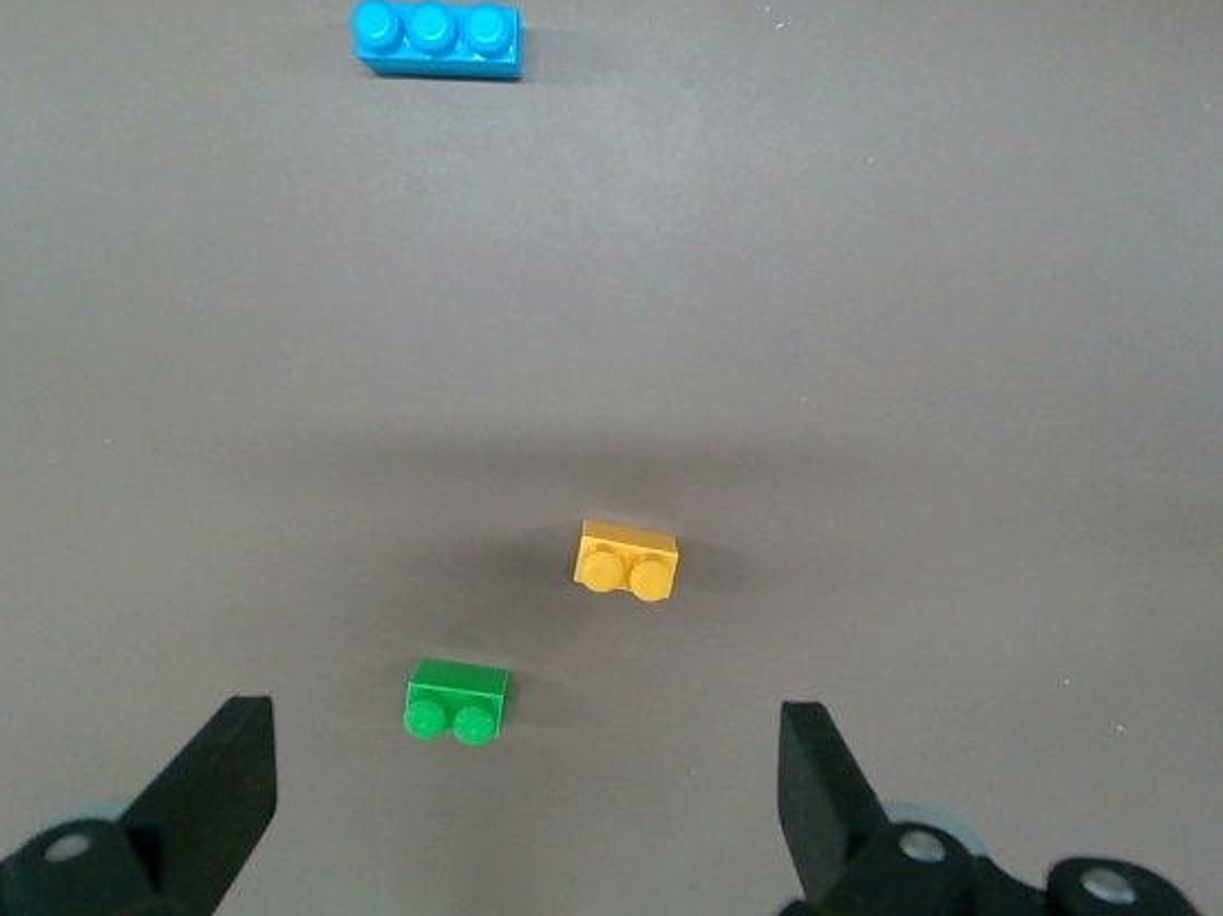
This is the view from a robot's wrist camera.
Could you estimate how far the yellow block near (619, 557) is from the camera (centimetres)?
Roughly 53.8 cm.

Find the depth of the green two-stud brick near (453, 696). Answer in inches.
Roughly 21.8 in.

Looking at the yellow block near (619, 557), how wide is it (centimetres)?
Roughly 3.8 cm.

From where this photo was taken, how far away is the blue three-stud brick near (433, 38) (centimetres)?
Roughly 48.5 cm.

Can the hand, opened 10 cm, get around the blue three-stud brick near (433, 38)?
Yes.

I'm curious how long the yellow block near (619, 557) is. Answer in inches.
Roughly 2.3 in.

